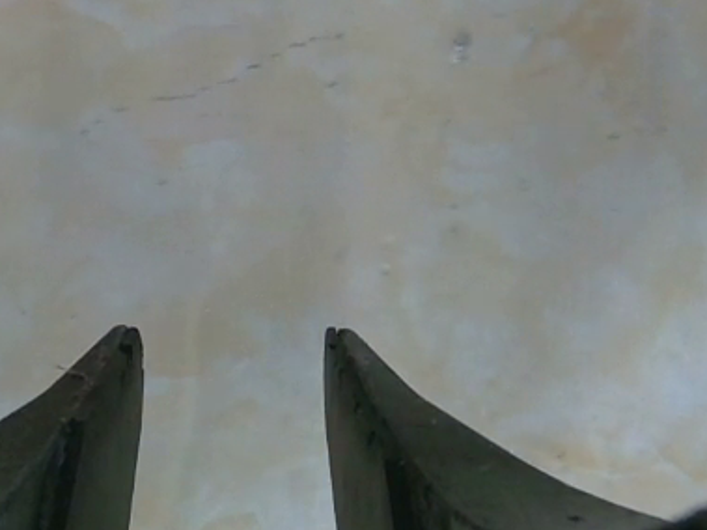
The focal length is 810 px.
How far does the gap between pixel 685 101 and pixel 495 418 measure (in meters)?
0.10

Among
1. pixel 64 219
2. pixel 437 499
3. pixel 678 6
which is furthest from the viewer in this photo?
pixel 678 6

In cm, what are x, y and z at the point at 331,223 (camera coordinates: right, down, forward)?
(-0.6, -1.1, 20.3)

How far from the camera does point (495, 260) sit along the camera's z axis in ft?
0.72

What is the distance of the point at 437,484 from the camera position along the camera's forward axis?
0.253 feet

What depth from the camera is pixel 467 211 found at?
0.21 metres

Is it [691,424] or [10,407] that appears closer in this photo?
[10,407]

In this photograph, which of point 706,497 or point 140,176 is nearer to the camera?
point 140,176

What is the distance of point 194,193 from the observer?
0.19m

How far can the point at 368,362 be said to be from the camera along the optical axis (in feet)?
0.38

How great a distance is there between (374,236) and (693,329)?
0.10 m

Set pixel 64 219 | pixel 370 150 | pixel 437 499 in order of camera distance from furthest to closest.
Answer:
pixel 370 150, pixel 64 219, pixel 437 499

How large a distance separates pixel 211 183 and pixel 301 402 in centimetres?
5.9

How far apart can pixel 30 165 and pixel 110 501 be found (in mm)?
102

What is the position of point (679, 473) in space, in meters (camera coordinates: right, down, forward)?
(0.090, 0.058, 0.245)

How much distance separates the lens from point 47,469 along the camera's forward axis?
7.5 cm

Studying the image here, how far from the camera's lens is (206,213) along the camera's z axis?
0.19 metres

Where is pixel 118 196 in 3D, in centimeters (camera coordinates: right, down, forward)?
(-5.6, -1.6, 18.4)

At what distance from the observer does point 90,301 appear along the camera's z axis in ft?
0.61

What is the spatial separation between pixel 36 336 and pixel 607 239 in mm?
151

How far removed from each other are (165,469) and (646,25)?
0.562ft

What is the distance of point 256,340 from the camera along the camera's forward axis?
19.9cm
